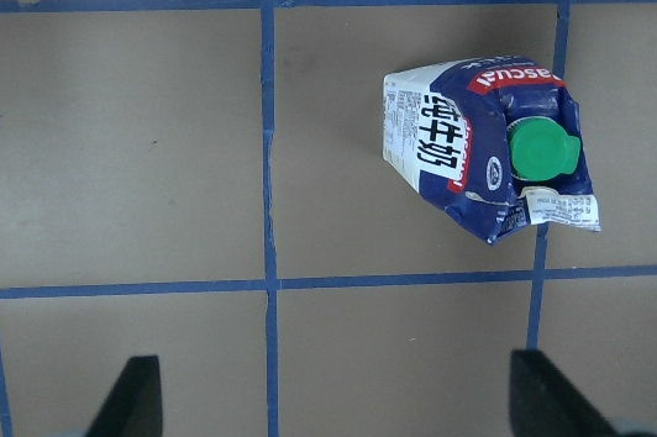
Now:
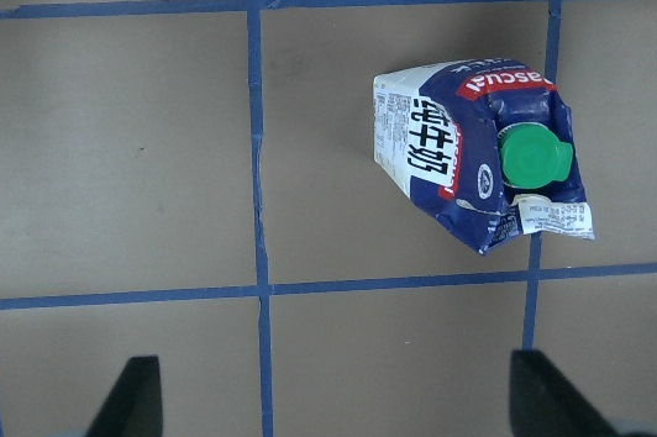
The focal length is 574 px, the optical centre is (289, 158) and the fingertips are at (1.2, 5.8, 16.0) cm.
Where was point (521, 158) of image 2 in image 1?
[529, 151]
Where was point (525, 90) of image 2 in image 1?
[534, 86]
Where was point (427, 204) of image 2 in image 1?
[436, 197]
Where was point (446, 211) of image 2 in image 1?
[455, 203]
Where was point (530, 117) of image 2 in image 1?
[539, 112]
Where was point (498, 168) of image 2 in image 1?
[507, 160]
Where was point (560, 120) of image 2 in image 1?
[568, 115]
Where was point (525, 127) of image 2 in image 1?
[534, 121]
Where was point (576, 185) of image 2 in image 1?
[583, 178]
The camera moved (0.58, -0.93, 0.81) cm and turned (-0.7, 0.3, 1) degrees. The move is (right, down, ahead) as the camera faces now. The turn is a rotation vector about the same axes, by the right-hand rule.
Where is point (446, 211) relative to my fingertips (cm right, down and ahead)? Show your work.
In image 1: (455, 203)
Lens distortion: small
Without the rotation = (455, 203) rotated by (0.7, -0.3, -1) degrees = (452, 193)
Shift in y = 193 - 211 = -18 px
Pixels from centre = 193 - 158 = 35 px
Depth = (focal length × move down - pixels from centre × move ahead) / shift = (574 × (-0.93) - 35 × 0.81) / (-18) = (-533.82 - 28.35) / (-18) = -562.17 / (-18) = 31.2 cm
Right of the camera = (x - centre x) × depth / focal length = (446 - 289) × 31.2 / 574 = 8.5 cm
Down from the camera = (y - centre y) × depth / focal length = (211 - 158) × 31.2 / 574 = 2.9 cm
From the fingertips = (right, down, depth) - fingertips = (8.5, 2.9, 31.2) - (1.2, 5.8, 16.0) = (7.3, -2.9, 15.2) cm
If I closed now, would that point be between the fingertips? no
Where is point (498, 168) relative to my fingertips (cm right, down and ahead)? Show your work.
In image 1: (507, 160)
Lens distortion: small
Without the rotation = (507, 160) rotated by (0.7, -0.3, -1) degrees = (504, 149)
Shift in y = 149 - 168 = -19 px
Pixels from centre = 149 - 158 = -9 px
Depth = (focal length × move down - pixels from centre × move ahead) / shift = (574 × (-0.93) - (-9) × 0.81) / (-19) = (-533.82 - (-7.29)) / (-19) = -526.53 / (-19) = 27.7 cm
Right of the camera = (x - centre x) × depth / focal length = (498 - 289) × 27.7 / 574 = 10.1 cm
Down from the camera = (y - centre y) × depth / focal length = (168 - 158) × 27.7 / 574 = 0.5 cm
From the fingertips = (right, down, depth) - fingertips = (10.1, 0.5, 27.7) - (1.2, 5.8, 16.0) = (8.9, -5.3, 11.7) cm
If I closed now, would that point be between the fingertips? no
